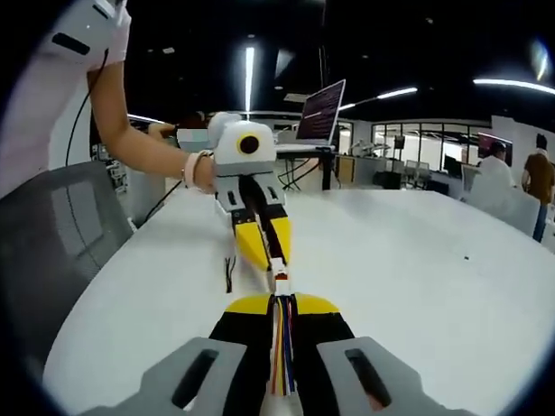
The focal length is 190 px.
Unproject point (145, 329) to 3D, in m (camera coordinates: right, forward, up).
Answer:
(-0.124, 0.118, -0.113)

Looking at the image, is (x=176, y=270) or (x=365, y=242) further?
(x=365, y=242)

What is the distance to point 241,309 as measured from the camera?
0.282 ft

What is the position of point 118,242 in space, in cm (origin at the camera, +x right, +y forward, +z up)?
(-29.5, 25.8, -6.2)

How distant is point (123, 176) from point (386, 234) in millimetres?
5271

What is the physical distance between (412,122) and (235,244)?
608.1 cm

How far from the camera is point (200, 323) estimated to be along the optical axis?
0.142 metres

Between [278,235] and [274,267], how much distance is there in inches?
1.33

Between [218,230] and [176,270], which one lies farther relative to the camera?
[218,230]

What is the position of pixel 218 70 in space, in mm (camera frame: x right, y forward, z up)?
(-1214, 3039, 2822)

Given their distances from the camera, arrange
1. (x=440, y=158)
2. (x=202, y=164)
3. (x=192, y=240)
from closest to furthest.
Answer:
(x=202, y=164) < (x=192, y=240) < (x=440, y=158)

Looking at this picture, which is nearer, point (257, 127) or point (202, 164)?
point (257, 127)

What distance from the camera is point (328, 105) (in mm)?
592

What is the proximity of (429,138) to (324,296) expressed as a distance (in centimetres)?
570.0

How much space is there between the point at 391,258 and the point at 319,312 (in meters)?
0.219

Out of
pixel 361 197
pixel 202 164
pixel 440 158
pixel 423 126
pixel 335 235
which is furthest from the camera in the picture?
pixel 423 126

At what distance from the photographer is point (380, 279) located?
0.202 meters

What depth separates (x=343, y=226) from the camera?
35.9 cm

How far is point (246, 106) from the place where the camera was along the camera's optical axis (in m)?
5.139

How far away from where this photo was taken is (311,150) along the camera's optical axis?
0.555 meters

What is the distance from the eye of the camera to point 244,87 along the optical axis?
4.073m

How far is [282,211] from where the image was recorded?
0.672ft

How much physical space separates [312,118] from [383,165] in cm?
422.8
